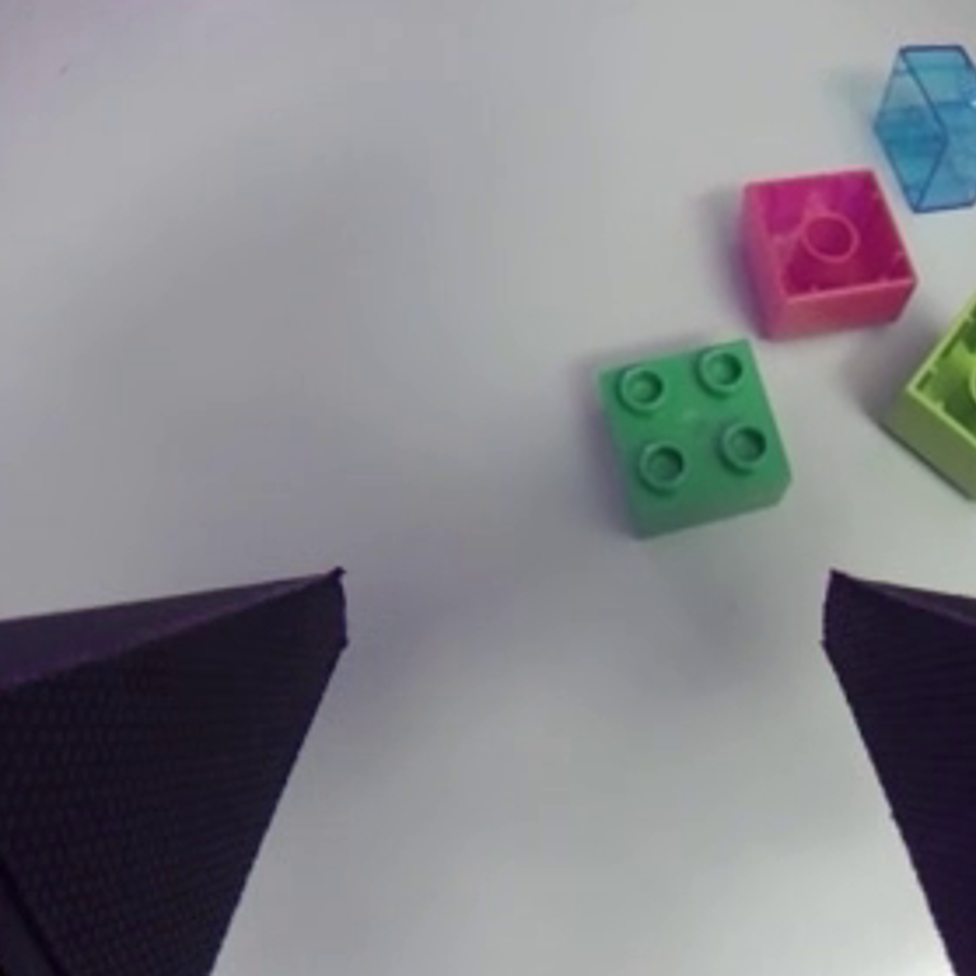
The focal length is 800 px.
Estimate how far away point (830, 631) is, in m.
0.105
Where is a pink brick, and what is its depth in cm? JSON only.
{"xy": [823, 250], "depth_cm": 17.5}
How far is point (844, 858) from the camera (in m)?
0.135
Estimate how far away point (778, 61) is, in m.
0.218
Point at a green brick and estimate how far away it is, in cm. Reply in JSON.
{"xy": [683, 400], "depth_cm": 15.7}
